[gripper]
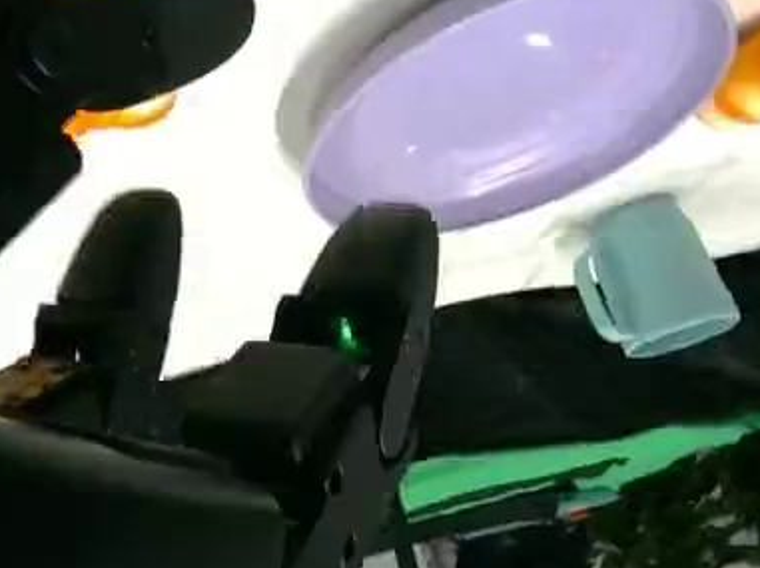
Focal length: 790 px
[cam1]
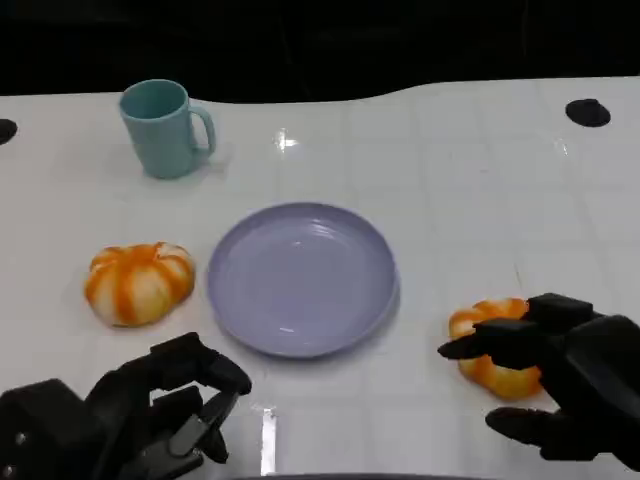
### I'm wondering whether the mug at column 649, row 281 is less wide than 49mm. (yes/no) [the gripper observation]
No.

